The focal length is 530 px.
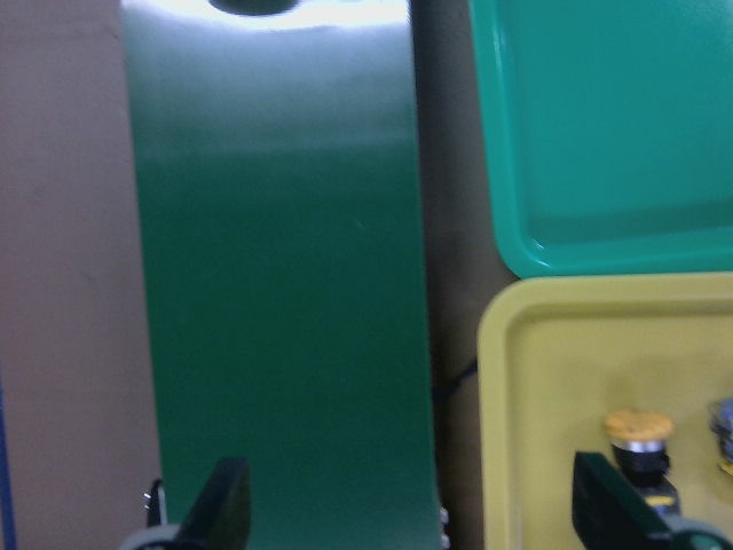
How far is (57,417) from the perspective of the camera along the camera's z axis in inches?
14.56

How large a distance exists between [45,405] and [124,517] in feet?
0.316

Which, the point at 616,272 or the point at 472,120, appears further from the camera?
the point at 472,120

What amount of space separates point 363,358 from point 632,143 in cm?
20.5

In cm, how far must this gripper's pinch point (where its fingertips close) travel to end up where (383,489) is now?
12.9

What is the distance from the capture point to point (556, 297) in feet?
0.967

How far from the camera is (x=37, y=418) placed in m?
0.372

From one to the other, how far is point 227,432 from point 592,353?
220mm

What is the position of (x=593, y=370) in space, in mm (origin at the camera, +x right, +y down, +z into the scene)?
(136, 61, 326)

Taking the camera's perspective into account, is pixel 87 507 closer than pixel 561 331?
No

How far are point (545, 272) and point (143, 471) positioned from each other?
29.9 cm

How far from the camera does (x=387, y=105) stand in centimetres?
26.2

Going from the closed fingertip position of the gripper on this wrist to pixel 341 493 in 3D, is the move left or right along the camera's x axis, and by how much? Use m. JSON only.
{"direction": "left", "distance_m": 0.027}

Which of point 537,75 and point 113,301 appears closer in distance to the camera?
point 537,75

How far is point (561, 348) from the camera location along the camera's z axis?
0.327 metres

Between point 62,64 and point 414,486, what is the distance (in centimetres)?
34.8

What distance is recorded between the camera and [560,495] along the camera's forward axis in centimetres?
33.4

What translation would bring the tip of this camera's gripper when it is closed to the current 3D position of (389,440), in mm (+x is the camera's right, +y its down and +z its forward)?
(-2, 28, 114)

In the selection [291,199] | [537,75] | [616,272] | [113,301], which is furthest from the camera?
[113,301]

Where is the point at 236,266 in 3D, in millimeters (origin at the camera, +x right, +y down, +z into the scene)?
(-71, -3, 275)

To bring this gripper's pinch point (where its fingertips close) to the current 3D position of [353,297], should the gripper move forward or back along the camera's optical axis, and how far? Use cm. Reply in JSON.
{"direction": "forward", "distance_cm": 11.1}

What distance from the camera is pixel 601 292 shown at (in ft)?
0.957

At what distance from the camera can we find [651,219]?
316 millimetres

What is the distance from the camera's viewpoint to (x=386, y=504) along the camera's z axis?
27.7cm

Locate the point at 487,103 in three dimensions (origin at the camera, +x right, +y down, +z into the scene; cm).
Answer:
(6.4, -9.5, 29.9)

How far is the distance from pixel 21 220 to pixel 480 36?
32.5 cm

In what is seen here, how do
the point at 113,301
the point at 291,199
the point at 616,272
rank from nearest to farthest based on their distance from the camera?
the point at 291,199 < the point at 616,272 < the point at 113,301
